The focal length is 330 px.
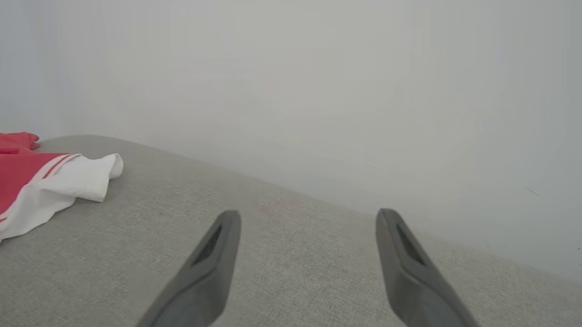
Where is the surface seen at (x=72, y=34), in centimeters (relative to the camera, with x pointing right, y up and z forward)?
(-44.5, 26.2, 67.9)

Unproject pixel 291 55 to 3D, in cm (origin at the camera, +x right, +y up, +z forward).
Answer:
(-0.1, 16.2, 49.9)

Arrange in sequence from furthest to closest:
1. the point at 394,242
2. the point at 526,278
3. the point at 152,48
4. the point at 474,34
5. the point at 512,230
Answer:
the point at 152,48 > the point at 512,230 > the point at 474,34 > the point at 526,278 > the point at 394,242

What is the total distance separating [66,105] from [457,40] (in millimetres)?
824

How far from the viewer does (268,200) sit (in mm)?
398

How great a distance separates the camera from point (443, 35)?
1.348ft

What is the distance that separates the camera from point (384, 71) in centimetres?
45.6

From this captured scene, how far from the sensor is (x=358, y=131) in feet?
1.665

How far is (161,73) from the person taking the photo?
614 mm

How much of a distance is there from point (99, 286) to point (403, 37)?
428 millimetres

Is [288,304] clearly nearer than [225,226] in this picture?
No

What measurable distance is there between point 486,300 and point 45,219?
422 millimetres

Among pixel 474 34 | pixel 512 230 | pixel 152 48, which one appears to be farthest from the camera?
pixel 152 48

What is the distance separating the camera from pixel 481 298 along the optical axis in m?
0.283

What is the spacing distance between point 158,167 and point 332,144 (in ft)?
0.851

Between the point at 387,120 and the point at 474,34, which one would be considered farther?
the point at 387,120

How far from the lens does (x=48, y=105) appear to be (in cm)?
81.9

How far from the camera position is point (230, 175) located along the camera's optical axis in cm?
45.2

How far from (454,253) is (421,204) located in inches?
7.00

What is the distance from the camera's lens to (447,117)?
0.449 meters

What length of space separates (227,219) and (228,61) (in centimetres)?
48.8

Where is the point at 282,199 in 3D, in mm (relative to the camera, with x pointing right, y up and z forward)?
(-10, -44, 405)

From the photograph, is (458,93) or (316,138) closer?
(458,93)
